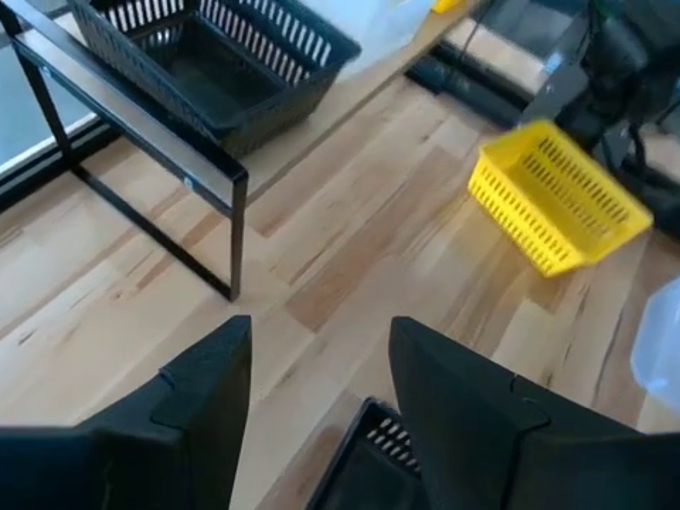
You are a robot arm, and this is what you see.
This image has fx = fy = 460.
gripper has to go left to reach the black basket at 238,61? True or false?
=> True.
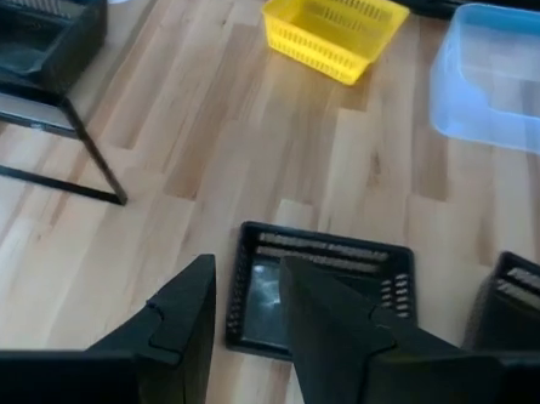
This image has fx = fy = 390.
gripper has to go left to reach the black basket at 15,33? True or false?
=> True.
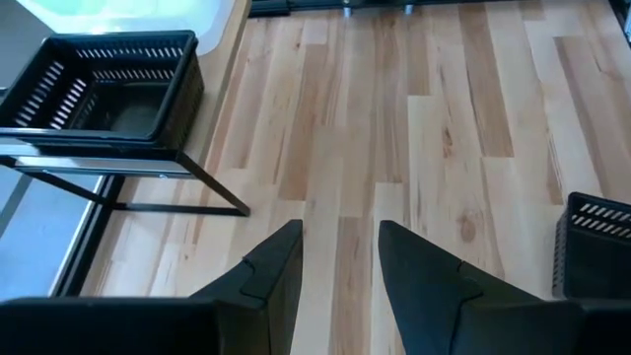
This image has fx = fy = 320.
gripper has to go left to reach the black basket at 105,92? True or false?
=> True.
